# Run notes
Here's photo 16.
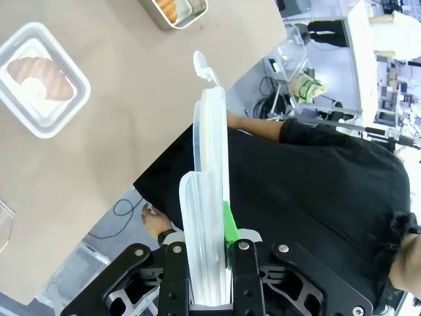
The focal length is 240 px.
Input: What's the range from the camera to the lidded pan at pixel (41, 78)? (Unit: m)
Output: 0.319
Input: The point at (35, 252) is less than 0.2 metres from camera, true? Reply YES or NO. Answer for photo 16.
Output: NO
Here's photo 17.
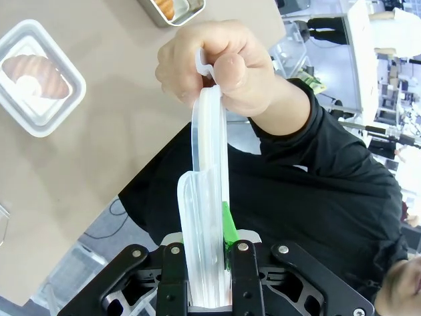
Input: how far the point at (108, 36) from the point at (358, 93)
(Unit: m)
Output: 2.076
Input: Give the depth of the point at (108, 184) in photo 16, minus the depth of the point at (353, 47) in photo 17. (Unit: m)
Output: -1.075
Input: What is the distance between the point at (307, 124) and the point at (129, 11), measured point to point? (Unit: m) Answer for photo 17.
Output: 0.423
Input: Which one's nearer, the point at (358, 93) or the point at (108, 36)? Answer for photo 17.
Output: point at (108, 36)
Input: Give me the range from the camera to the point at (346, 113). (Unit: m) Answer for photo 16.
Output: 1.983
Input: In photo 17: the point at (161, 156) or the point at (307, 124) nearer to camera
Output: point at (307, 124)
